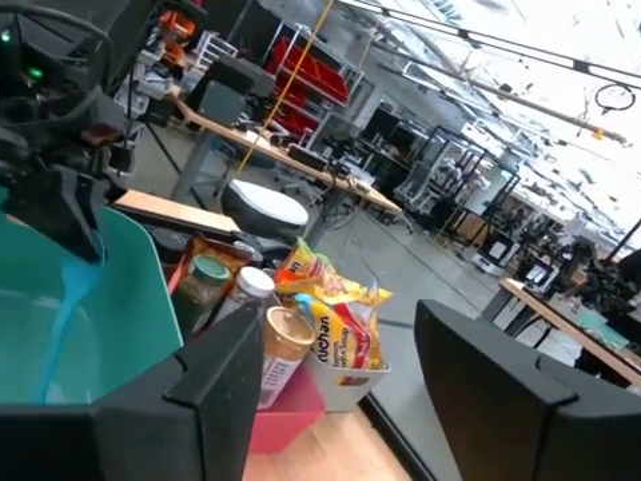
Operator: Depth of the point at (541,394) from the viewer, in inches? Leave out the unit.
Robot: 2.4
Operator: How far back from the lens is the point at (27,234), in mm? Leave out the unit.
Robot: 407
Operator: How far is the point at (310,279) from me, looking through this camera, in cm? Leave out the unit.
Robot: 54.6
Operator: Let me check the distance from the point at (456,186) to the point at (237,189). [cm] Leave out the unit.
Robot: 382.3
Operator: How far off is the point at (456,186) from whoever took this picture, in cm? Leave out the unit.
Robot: 524.1
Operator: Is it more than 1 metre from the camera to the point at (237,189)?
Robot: yes
